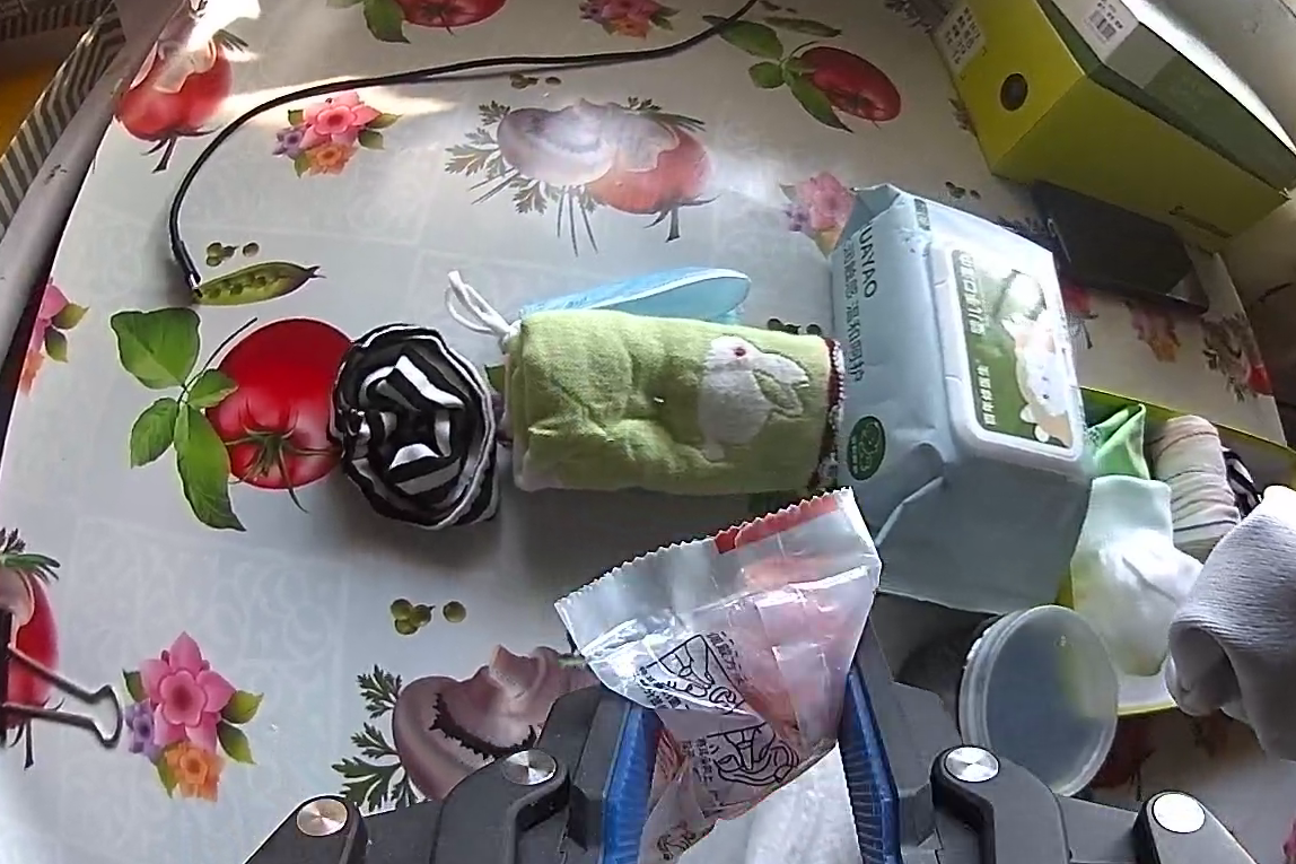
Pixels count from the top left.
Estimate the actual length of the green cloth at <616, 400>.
0.111 m or so.
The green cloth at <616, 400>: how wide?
My estimate is 0.057 m.
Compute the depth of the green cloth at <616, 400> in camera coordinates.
I'd estimate 0.215 m.
